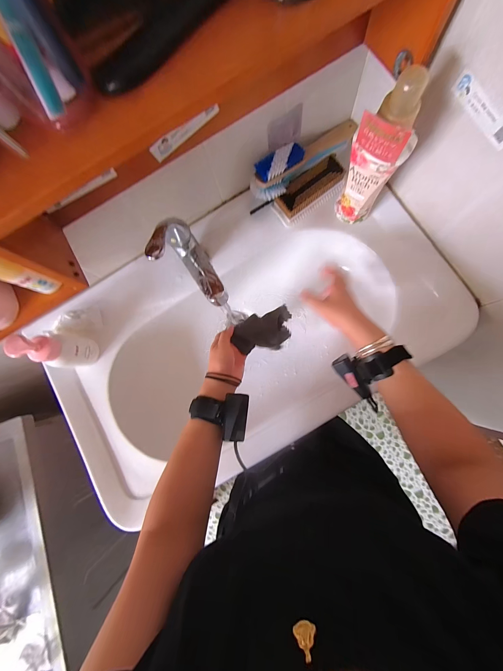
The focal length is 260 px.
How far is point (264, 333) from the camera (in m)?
0.496
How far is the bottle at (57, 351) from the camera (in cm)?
48.4
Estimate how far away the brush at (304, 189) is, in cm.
53.2
